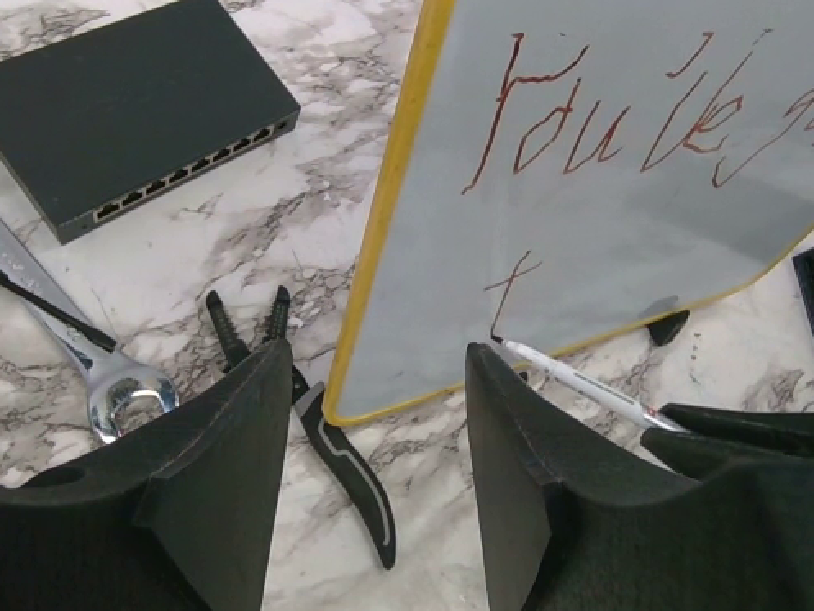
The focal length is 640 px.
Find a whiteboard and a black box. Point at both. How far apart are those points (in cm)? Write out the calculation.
Whiteboard: at (660, 79), depth ≈ 21.6 cm
Black box: at (126, 108), depth ≈ 36.1 cm
Gap across the image ≈ 24.6 cm
Depth gap = 36.1 - 21.6 = 14.5 cm
Total distance = sqrt(gap across the image^2 + depth gap^2) = sqrt(24.6^2 + 14.5^2) = 28.6 cm
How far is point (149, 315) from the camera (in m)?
0.347
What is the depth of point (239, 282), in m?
0.370
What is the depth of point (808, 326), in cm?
51.6
